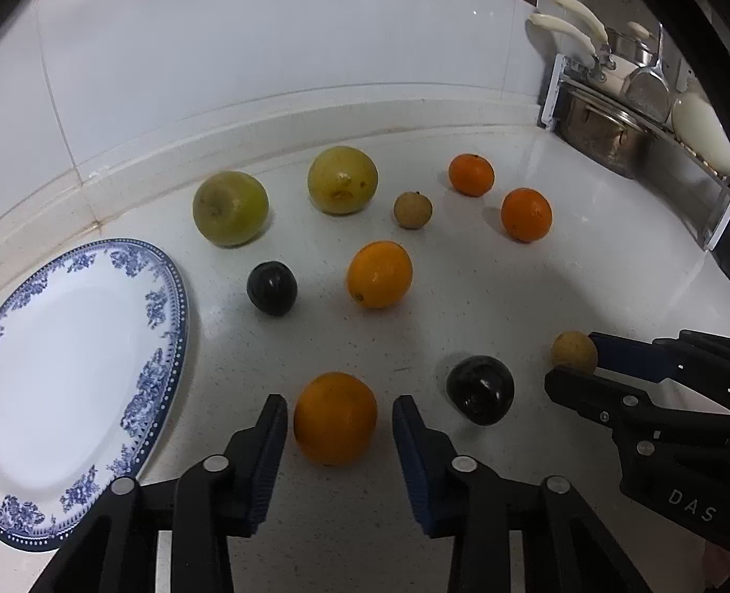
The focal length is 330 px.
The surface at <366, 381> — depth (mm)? 140
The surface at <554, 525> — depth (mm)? 49
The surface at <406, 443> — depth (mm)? 91
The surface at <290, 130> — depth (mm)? 287
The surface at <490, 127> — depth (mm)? 428
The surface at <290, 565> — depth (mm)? 84
